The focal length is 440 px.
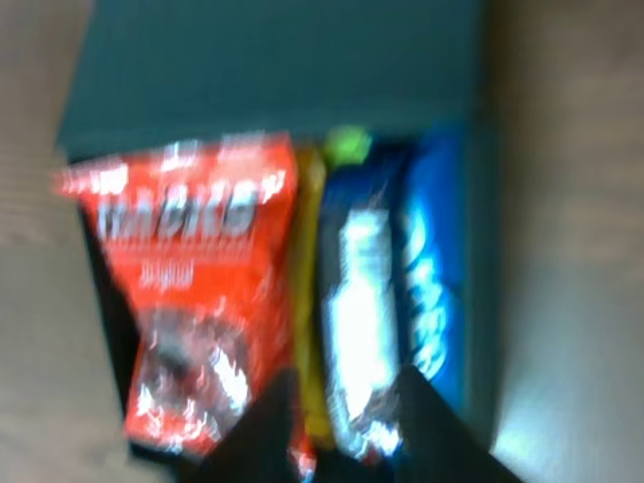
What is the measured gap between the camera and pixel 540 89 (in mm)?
189

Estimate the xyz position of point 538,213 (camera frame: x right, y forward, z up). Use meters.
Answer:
(0.103, 0.202, 0.013)

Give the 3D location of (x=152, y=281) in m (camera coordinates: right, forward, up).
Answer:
(-0.080, 0.210, -0.019)

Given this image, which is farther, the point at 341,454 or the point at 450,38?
the point at 341,454

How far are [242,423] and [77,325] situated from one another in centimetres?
38.0

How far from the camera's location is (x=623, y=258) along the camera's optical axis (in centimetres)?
19.0

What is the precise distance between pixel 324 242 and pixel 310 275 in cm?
2.4

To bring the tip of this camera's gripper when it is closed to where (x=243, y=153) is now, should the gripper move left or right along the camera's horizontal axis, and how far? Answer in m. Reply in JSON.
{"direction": "left", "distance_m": 0.038}

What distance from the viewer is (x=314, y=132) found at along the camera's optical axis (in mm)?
158

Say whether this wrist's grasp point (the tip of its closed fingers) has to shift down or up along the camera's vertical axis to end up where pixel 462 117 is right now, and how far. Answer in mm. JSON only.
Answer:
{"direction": "up", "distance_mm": 73}

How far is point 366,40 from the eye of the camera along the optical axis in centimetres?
15.5

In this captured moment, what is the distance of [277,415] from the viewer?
0.070 metres

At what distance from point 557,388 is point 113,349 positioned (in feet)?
0.777

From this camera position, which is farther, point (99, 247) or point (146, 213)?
point (99, 247)

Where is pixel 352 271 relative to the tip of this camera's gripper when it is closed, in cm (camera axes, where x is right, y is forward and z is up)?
(0.9, 8.9, 2.2)

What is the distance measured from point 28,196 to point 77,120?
0.201m

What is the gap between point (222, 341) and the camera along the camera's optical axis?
20.0cm

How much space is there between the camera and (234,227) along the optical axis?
0.636 ft

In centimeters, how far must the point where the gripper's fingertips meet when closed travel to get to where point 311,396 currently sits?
13.6

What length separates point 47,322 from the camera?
40.6cm

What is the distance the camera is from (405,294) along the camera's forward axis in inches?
7.48

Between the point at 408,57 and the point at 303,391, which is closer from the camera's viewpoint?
the point at 408,57

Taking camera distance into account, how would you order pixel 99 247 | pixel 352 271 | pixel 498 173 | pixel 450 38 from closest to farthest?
pixel 450 38 < pixel 352 271 < pixel 498 173 < pixel 99 247

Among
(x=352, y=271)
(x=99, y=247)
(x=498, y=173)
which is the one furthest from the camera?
(x=99, y=247)

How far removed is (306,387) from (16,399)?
40.8 centimetres

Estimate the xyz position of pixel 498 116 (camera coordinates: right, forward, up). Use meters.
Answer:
(0.083, 0.200, 0.059)

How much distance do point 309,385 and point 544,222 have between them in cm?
14.0
